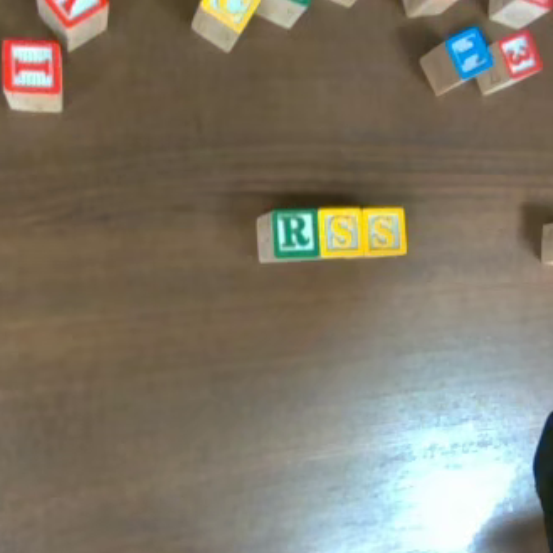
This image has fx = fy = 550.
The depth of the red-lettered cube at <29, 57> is 30.1 cm.
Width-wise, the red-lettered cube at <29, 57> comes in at 3.0 cm.
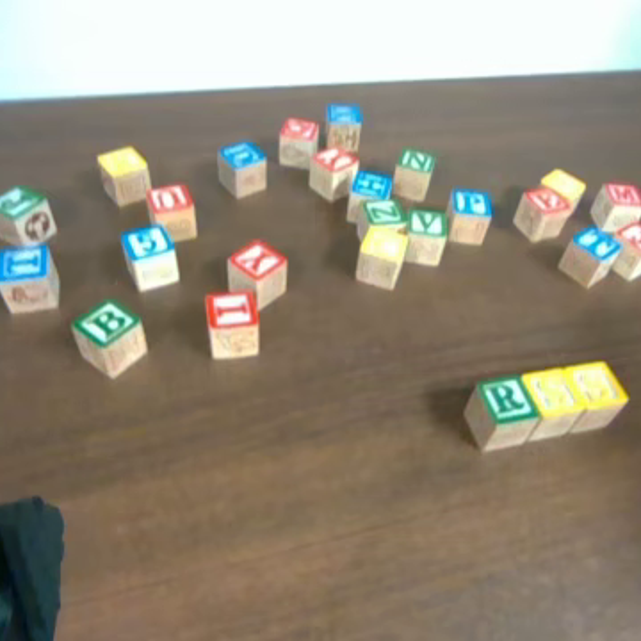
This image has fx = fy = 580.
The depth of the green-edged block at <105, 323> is 34.9 cm.
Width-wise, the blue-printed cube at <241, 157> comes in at 4.1 cm.
